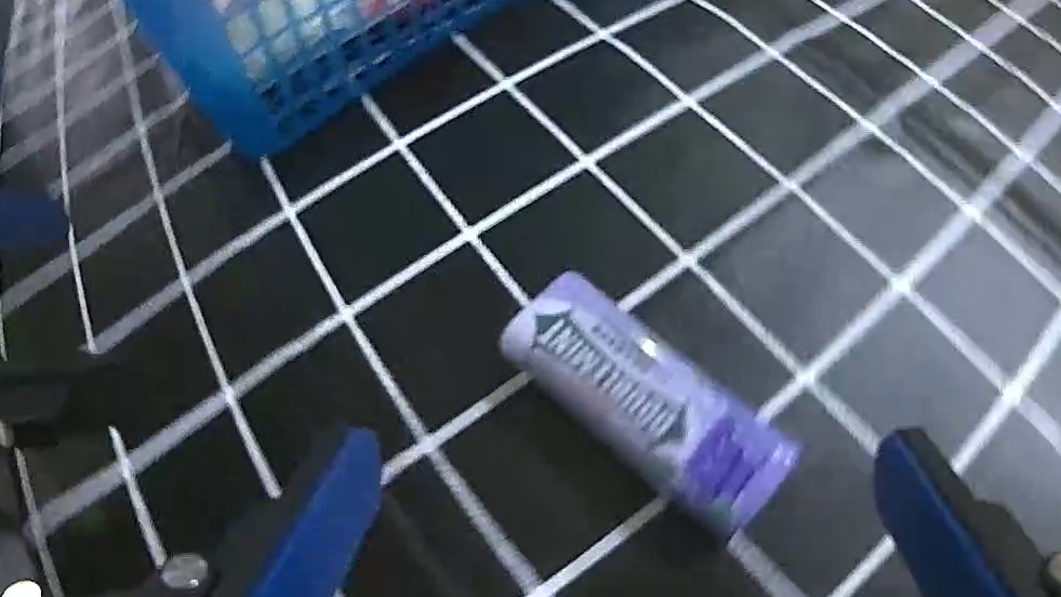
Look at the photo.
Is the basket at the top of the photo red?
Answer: No, the basket is blue.
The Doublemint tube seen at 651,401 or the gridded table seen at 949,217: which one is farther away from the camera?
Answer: The gridded table.
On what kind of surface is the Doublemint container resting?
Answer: On a black surface with white grid lines
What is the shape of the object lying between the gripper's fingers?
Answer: It is cylindrical.
